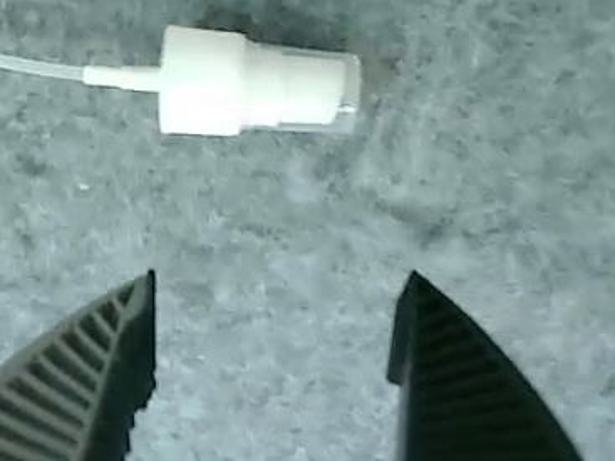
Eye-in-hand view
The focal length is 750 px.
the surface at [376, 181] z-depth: 0.180 meters
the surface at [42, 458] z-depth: 0.086 meters
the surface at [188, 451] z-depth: 0.216 meters
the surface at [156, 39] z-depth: 0.162 meters
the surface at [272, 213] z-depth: 0.183 meters
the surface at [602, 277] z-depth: 0.193 meters
